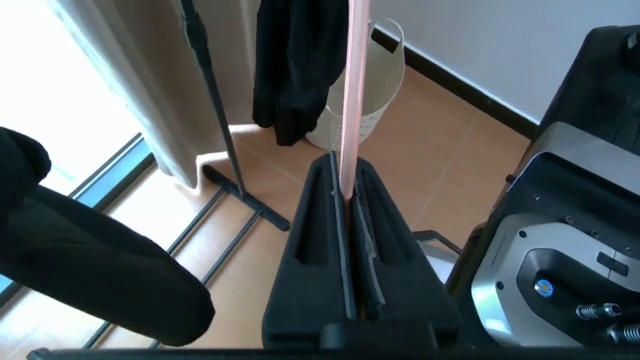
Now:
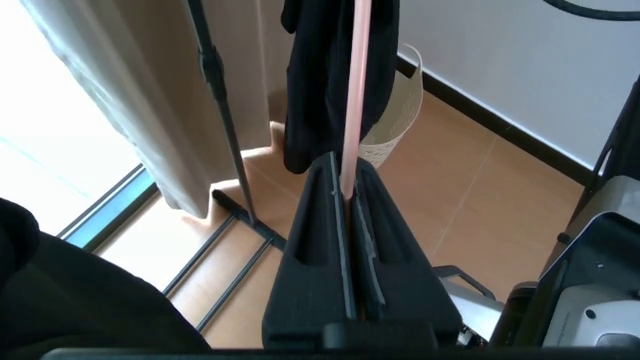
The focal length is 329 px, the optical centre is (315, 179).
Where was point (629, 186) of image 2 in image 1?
[563, 129]
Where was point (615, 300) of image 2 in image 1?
[544, 223]
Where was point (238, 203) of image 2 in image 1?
[227, 177]
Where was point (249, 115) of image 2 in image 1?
[236, 89]
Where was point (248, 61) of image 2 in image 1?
[233, 34]
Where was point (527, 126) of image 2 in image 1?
[507, 100]
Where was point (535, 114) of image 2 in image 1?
[514, 88]
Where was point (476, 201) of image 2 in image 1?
[457, 173]
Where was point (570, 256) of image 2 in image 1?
[512, 192]
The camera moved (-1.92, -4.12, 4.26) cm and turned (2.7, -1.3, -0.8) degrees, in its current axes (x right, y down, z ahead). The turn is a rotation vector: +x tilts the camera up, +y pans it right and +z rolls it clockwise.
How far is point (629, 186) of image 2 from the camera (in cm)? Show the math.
Match in image 1: (563, 129)
Lens distortion: small
With the camera's turn undone = (563, 129) rotated by (-2.7, 1.3, 0.8) degrees = (574, 148)
Parallax in x = 574 - 629 = -55 px
Pixels from centre = 574 - 315 = 259 px
Depth = (focal length · move right - pixels from centre · move ahead) / parallax = (329 · (-1.92) - 259 · 4.26) / (-55) = (-631.68 - 1103.34) / (-55) = -1735.02 / (-55) = 31.5 cm
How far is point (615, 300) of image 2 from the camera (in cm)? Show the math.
Match in image 1: (544, 223)
Lens distortion: small
With the camera's turn undone = (544, 223) rotated by (-2.7, 1.3, 0.8) degrees = (556, 243)
Parallax in x = 556 - 615 = -59 px
Pixels from centre = 556 - 315 = 241 px
Depth = (focal length · move right - pixels from centre · move ahead) / parallax = (329 · (-1.92) - 241 · 4.26) / (-59) = (-631.68 - 1026.66) / (-59) = -1658.34 / (-59) = 28.1 cm
